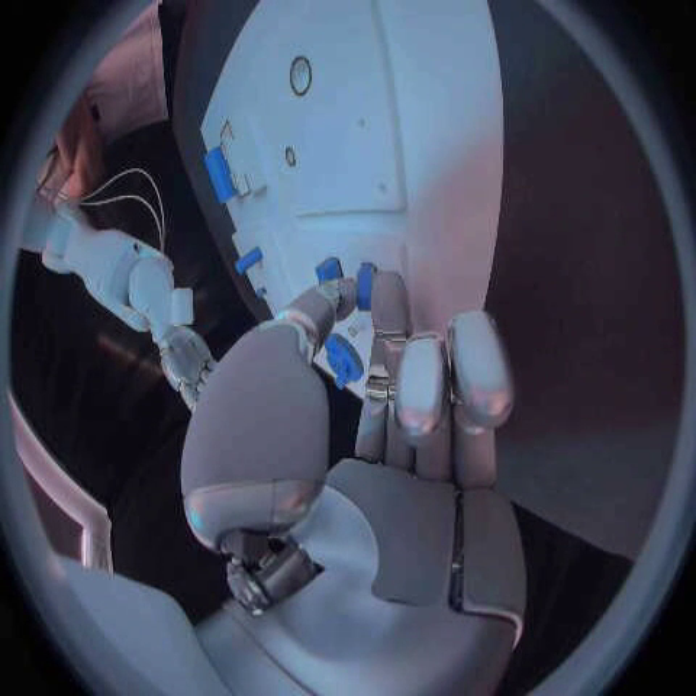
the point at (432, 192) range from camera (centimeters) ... 8.6
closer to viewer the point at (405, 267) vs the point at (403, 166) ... point at (403, 166)
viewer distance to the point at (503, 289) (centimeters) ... 9.0
